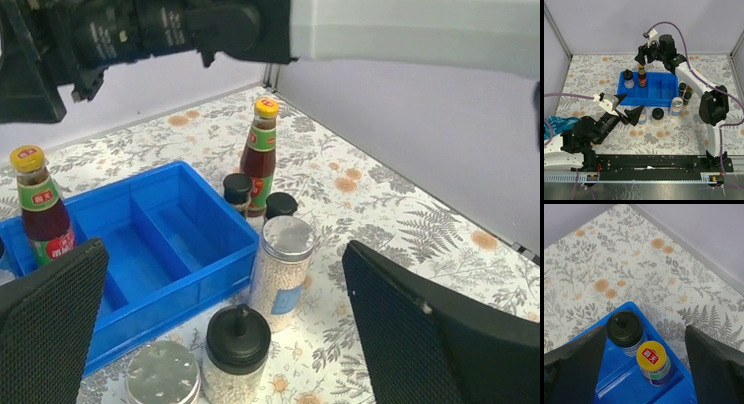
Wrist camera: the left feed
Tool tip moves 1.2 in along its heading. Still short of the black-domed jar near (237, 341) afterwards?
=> Yes
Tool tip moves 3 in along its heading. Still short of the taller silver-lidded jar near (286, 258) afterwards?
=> Yes
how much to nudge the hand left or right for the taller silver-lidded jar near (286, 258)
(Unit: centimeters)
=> 5.7 cm right.
